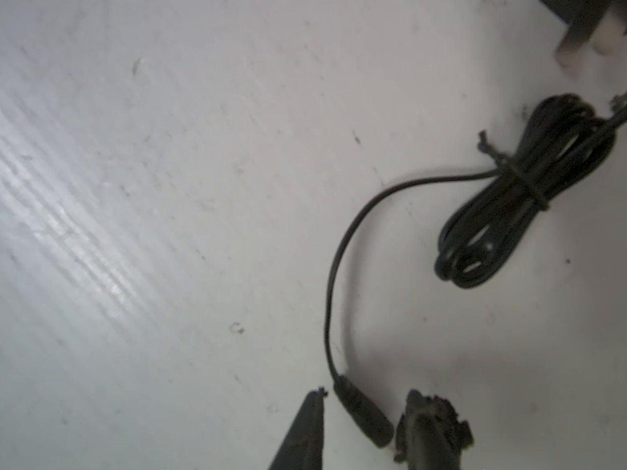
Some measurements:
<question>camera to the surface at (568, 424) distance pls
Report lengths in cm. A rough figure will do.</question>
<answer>12</answer>
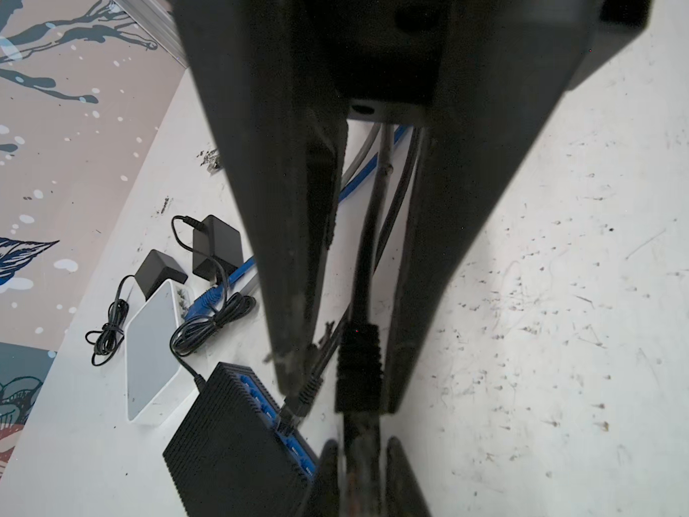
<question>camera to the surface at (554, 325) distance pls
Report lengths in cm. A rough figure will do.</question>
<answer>15</answer>
